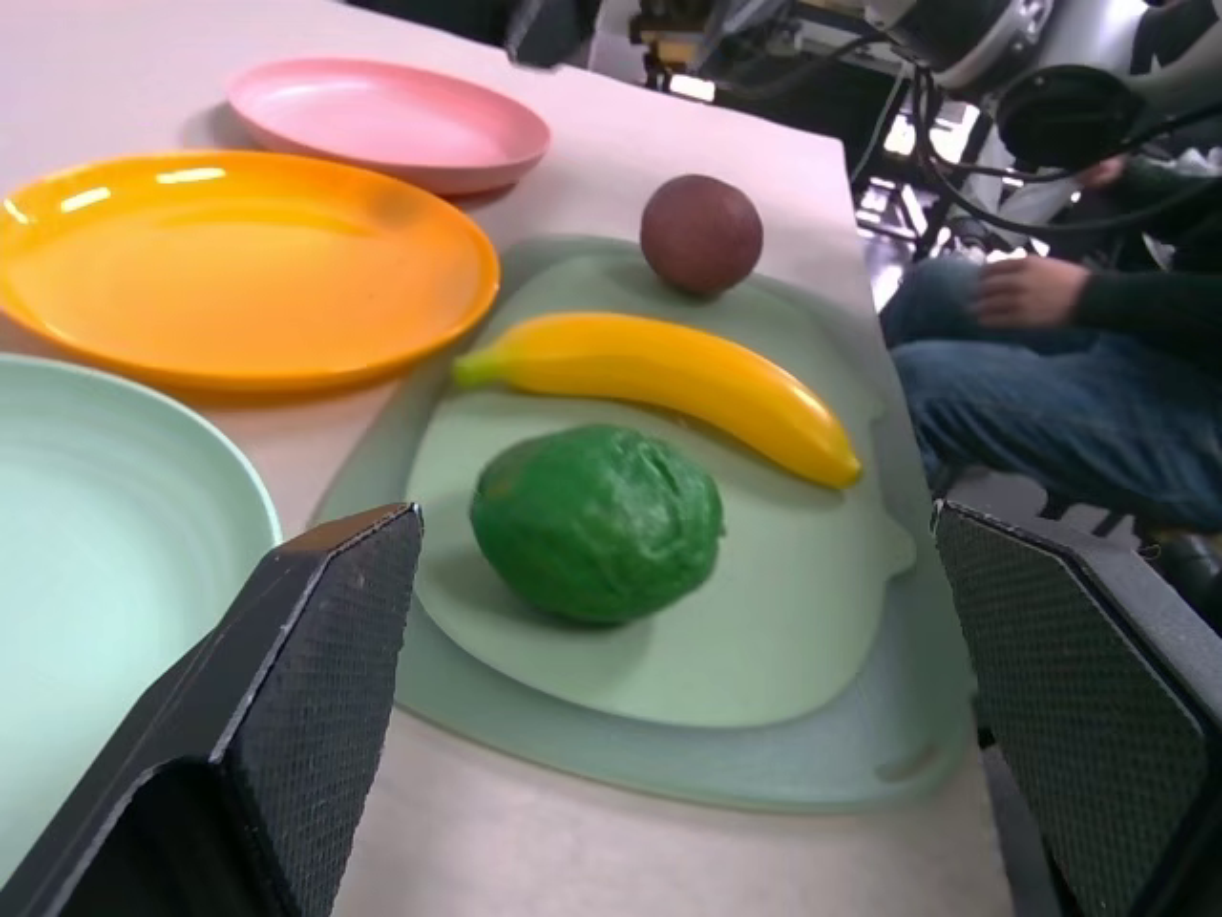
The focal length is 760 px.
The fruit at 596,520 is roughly 6 centimeters across.
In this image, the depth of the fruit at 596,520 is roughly 19 centimeters.
